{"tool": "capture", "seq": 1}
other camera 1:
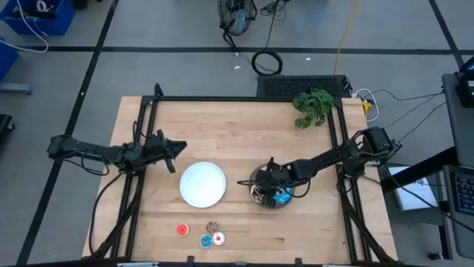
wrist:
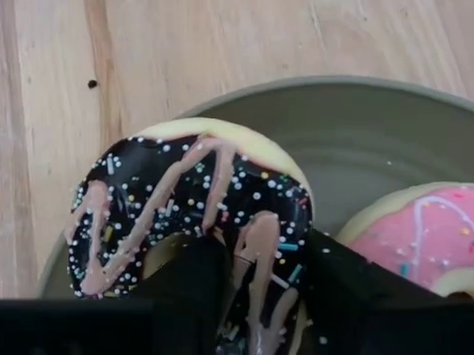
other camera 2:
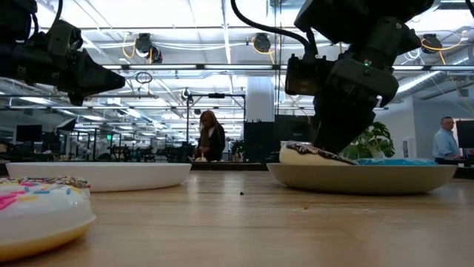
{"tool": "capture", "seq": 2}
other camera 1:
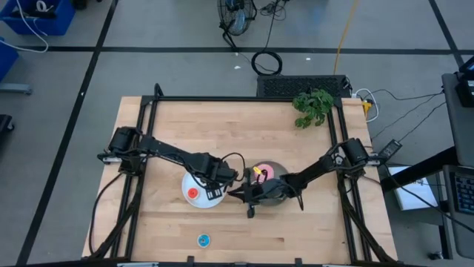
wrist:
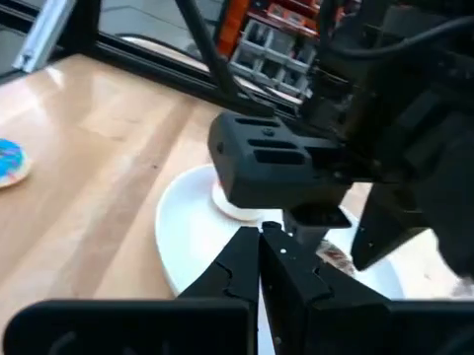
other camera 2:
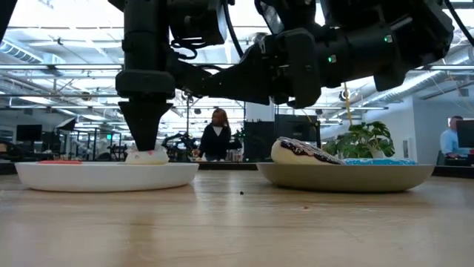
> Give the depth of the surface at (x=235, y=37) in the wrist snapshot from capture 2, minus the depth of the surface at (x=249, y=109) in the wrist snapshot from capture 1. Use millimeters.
1899 mm
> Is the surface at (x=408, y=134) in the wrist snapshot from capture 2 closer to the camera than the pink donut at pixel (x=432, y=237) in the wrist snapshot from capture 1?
nope
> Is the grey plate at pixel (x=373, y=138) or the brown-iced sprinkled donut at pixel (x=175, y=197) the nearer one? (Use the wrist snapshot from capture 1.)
the brown-iced sprinkled donut
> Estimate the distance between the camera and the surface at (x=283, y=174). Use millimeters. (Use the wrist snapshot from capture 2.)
128 mm
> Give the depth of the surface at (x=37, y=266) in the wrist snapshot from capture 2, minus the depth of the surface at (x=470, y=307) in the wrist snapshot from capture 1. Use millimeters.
138 mm
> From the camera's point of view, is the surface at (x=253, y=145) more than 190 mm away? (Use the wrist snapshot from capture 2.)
nope
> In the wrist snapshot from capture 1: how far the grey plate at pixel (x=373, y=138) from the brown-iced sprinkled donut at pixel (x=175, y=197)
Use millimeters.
73 mm
